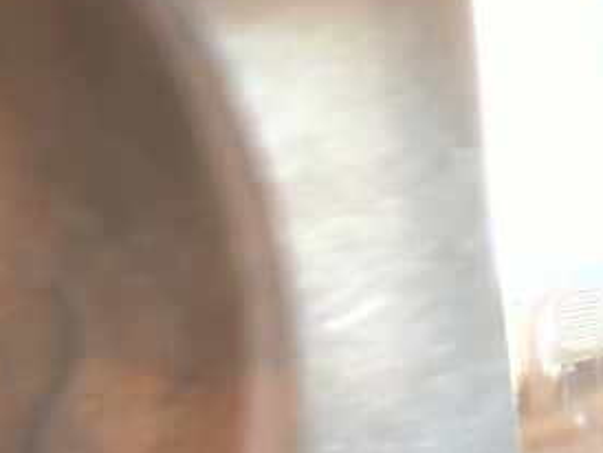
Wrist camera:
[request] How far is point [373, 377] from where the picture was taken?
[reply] Somewhere near 24.1 centimetres.
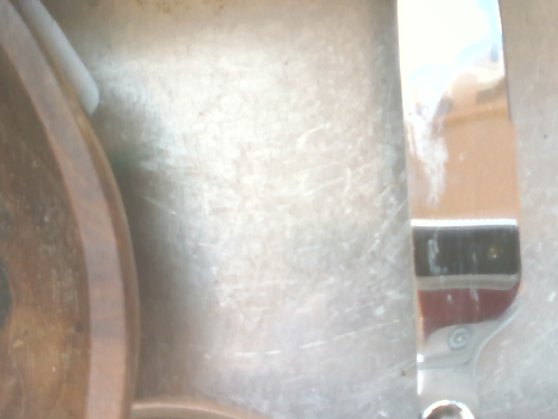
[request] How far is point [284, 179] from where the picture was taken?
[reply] Somewhere near 18.1 centimetres.
